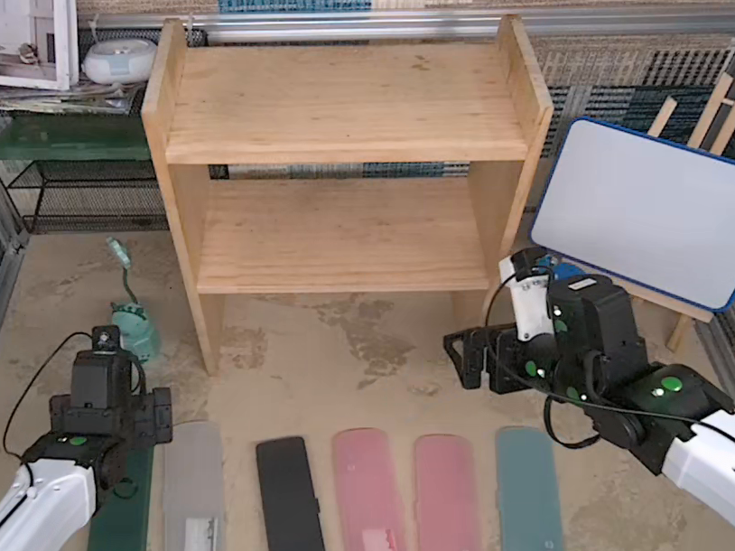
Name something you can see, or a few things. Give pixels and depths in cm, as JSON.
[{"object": "plain pink pencil case", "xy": [451, 537], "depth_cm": 87.6}, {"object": "black pencil case", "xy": [293, 508], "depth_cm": 88.5}, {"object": "wooden shelf unit", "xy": [281, 167], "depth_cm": 118.5}, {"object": "black wire rack green top", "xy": [67, 173], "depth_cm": 117.1}, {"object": "blue framed whiteboard", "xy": [608, 181], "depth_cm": 96.9}]
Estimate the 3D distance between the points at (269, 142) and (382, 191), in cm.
29.7
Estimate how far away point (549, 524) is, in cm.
89.0
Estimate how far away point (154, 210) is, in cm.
75.3
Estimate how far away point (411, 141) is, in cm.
70.9
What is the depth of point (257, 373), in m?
1.05
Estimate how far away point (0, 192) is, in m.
1.03
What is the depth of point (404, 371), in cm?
103.8
